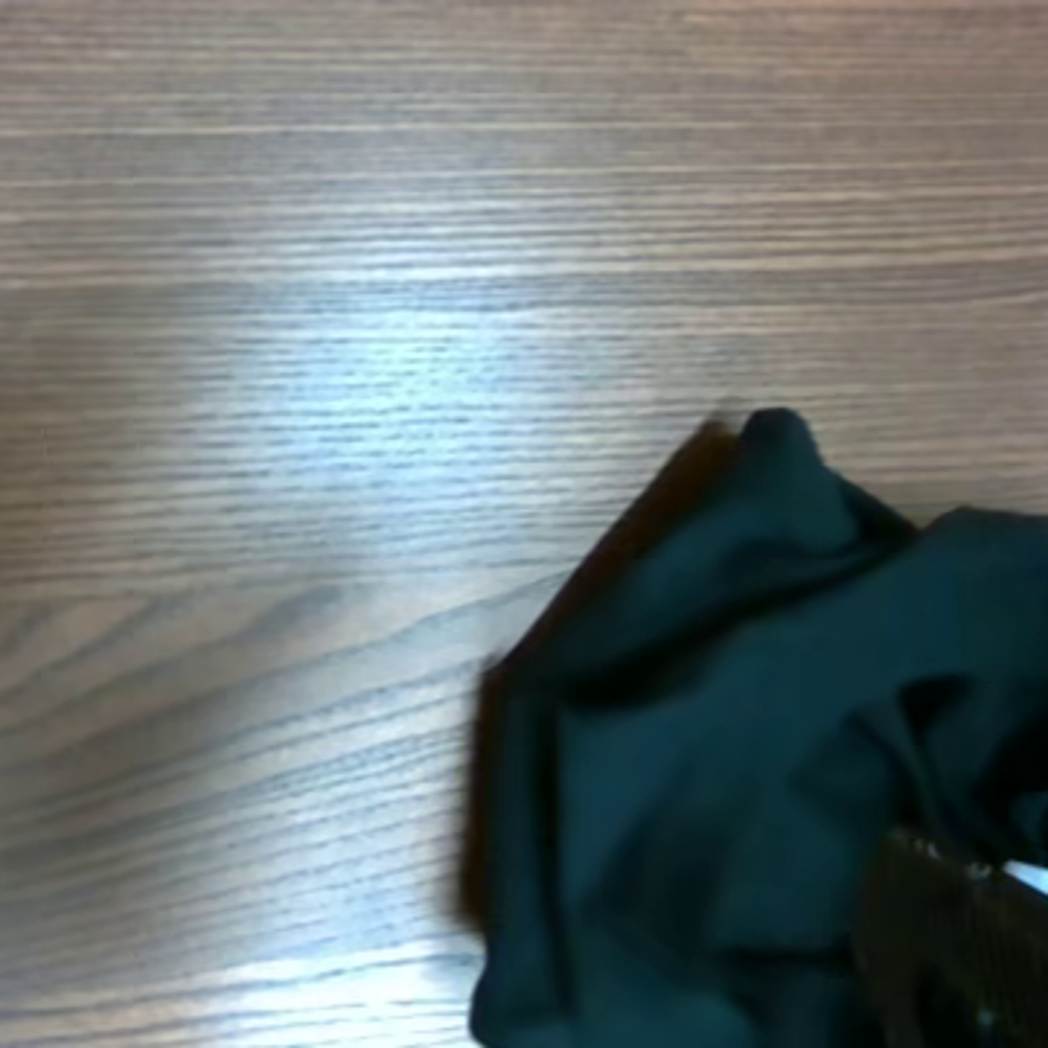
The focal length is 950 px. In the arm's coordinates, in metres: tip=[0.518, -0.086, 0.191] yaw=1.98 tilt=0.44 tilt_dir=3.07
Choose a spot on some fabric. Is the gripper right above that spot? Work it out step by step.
Fabric: pixel (836, 673)
Where the gripper would land: (276, 590)
Error right in the picture: about 0.167 m
Error up in the picture: about -0.023 m
Picture right, in the arm's axes = (cos(yaw), sin(yaw)) = (cos(1.98), sin(1.98)) = (-0.398, 0.917)
Picture up, in the arm's axes = (-sin(yaw), cos(yaw)) = (-0.917, -0.398)
Move = error right * picture right + error up * picture up = 0.167 * (-0.398, 0.917) + (-0.023) * (-0.917, -0.398) = (-0.045, 0.162) m
New position = tip + move = (0.518, -0.086) + (-0.045, 0.162) = (0.473, 0.076) m
Distance to move = sqrt((-0.045)^2 + 0.162^2) = 0.168 m
Lined up (within 0.02 m)? 0.168 >= 0.02, so no
